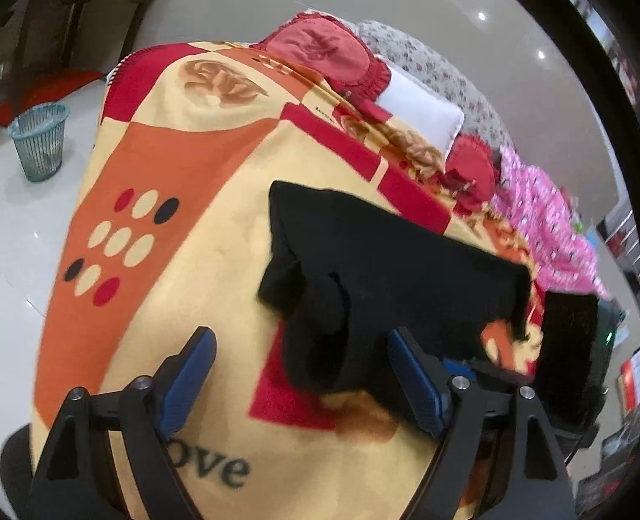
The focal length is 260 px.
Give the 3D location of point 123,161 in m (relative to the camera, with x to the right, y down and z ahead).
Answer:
(-0.258, -0.133, 0.248)

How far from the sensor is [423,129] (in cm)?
70.5

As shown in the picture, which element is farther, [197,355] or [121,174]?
[121,174]

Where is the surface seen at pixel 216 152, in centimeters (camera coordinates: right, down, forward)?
(-10.6, -11.2, 23.5)

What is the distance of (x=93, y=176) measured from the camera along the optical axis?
0.239 m

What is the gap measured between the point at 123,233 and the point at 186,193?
81 millimetres

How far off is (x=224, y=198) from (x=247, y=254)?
0.166ft

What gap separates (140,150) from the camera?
25.5cm

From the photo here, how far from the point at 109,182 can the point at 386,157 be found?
2.242 feet

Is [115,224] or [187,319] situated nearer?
[187,319]

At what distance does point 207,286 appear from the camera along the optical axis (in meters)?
0.140

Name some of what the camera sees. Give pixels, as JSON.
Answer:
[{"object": "patterned blanket", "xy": [198, 187]}]

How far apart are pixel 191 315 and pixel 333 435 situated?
109 mm

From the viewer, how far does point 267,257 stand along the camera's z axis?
0.178 meters

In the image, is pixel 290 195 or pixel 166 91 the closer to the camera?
pixel 290 195

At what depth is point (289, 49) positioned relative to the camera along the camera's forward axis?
585 millimetres

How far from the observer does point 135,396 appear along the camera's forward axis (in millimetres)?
58

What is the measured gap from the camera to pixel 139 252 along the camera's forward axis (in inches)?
7.36
